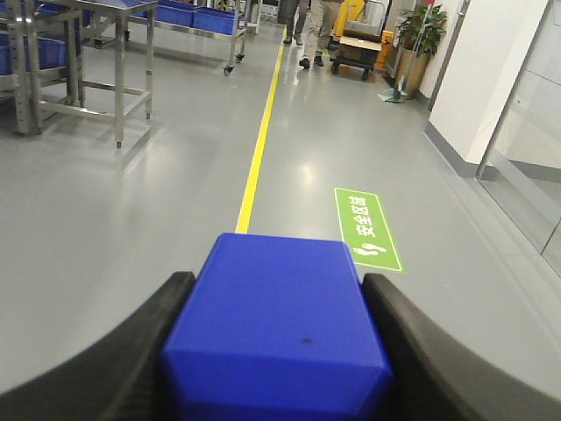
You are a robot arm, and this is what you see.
- Distance of the point at column 511, row 84 from the lens?
- 2.91 m
- I need the actual distance from the point at column 206, row 204 to the point at column 263, row 267, not the on-screen one.
- 2.09 m
- Is the point at column 223, row 151 more remote from the camera than the point at column 115, row 181? (yes/no)
- Yes
- please estimate depth for the point at column 206, row 204
- 2.18 m
- the depth at the point at column 263, row 267?
- 0.12 m
- How much distance separates the camera from the point at column 512, row 34?
- 2.84 m
- What depth would a depth sensor at the camera report for the point at column 382, row 197?
- 2.62 m
